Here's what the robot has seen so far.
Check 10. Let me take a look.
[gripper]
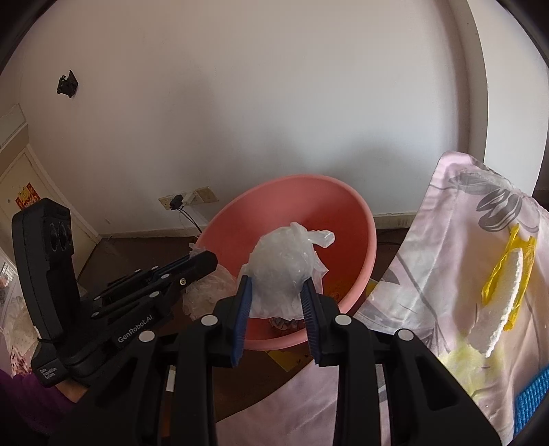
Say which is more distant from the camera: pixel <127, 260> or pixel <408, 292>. Pixel <127, 260>.
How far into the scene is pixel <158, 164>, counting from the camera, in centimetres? Roughly 86.2 cm.
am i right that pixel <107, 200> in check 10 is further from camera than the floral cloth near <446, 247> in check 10 Yes.
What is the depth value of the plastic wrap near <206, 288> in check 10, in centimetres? Roughly 15.7 cm.
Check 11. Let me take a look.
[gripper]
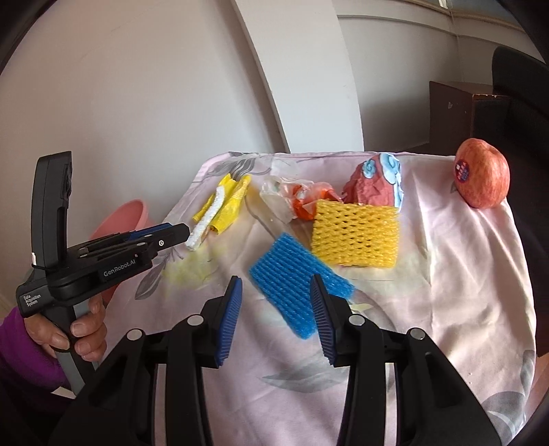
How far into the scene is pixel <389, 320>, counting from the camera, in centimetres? Roughly 13.6 cm.
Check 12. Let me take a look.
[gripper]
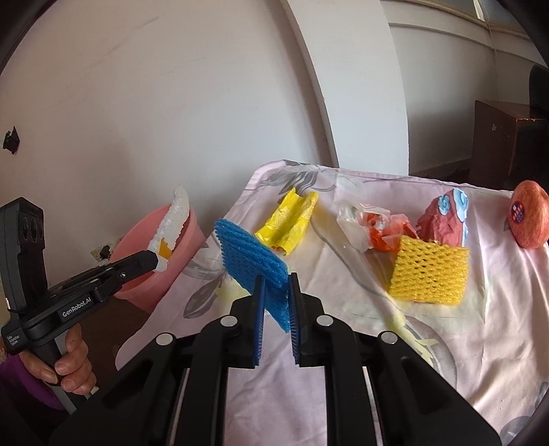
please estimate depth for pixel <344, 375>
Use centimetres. Roughly 4.8 cm.
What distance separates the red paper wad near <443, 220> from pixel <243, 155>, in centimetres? Roughly 65.1 cm.
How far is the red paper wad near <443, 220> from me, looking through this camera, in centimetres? Roughly 16.5 cm.
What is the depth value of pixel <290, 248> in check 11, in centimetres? Roughly 19.2 cm.
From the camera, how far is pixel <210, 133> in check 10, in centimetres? Roughly 66.4 cm.
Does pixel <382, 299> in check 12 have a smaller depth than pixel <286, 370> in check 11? No.
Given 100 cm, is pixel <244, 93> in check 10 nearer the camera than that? Yes.
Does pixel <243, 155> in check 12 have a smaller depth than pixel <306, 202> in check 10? No.
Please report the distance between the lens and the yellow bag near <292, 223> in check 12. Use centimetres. Roughly 26.2 cm.
